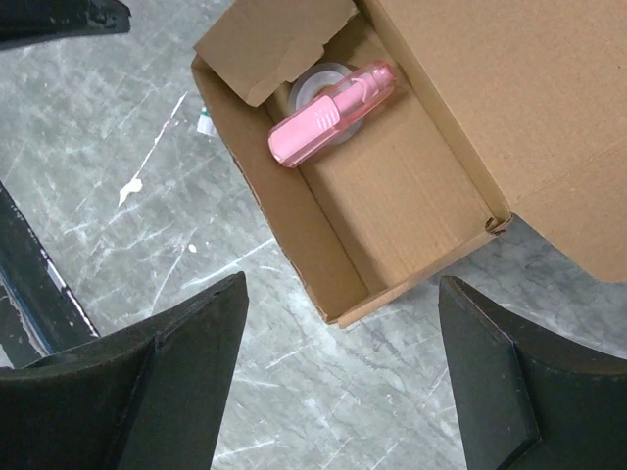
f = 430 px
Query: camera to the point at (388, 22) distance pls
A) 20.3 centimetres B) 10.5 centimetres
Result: A
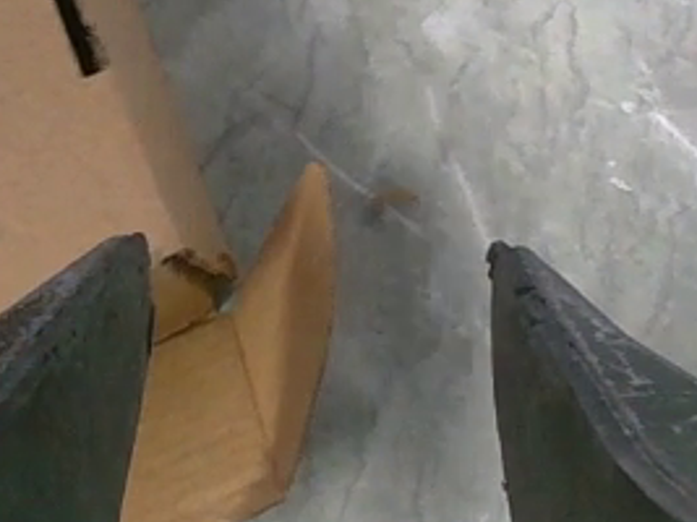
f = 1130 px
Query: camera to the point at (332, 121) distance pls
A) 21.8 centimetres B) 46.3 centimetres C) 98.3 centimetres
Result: A
